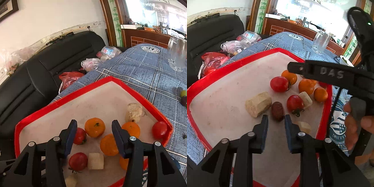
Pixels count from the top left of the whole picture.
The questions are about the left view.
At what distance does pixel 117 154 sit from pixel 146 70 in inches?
9.35

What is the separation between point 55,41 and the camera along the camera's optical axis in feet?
2.74

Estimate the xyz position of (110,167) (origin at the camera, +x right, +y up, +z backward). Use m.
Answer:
(0.026, -0.116, -0.102)

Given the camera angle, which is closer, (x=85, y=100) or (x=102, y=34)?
(x=85, y=100)

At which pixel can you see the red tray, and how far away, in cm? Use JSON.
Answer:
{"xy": [57, 104], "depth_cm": 19.6}

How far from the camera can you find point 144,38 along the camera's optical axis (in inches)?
31.07

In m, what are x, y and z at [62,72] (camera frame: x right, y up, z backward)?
(-0.314, 0.218, -0.837)

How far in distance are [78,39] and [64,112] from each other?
987 millimetres

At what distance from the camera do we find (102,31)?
4.229 ft

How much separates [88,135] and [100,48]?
1.15 metres

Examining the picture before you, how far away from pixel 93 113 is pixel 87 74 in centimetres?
14.6

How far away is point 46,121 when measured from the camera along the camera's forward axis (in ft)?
0.61

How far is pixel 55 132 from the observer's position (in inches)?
6.44

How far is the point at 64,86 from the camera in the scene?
725 mm

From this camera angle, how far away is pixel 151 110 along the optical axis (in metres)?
0.15

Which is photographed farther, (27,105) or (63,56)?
(63,56)

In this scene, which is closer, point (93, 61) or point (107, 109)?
point (107, 109)

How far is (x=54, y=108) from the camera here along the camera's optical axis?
7.80 inches
